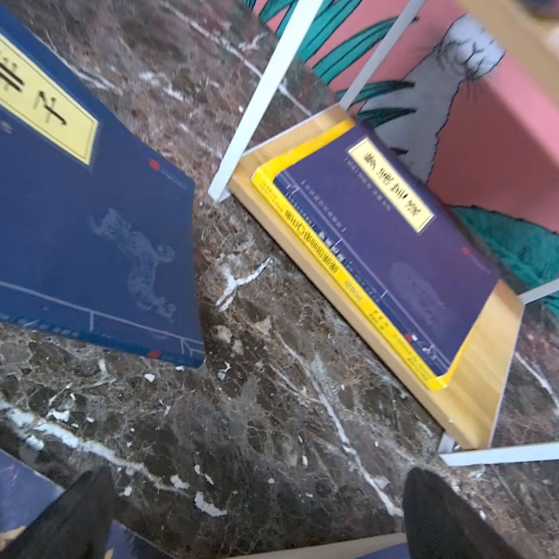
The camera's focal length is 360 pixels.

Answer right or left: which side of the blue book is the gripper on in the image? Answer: Right
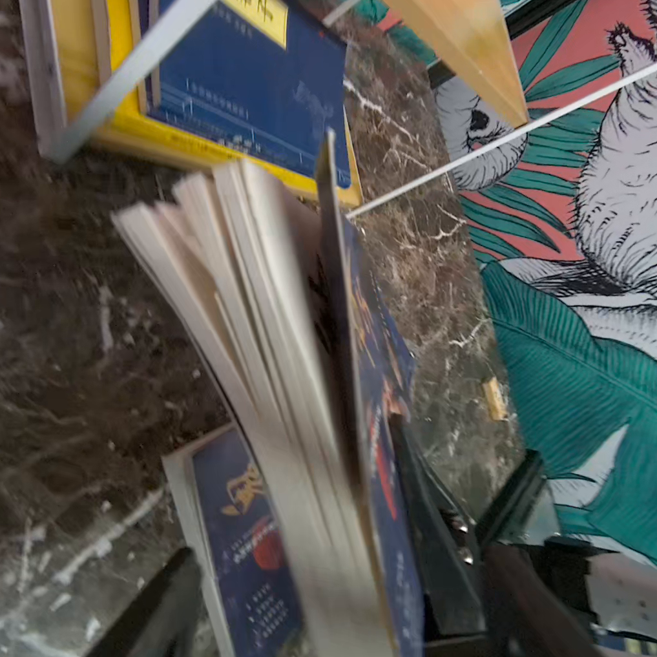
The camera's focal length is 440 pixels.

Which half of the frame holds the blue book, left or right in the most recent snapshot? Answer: Left
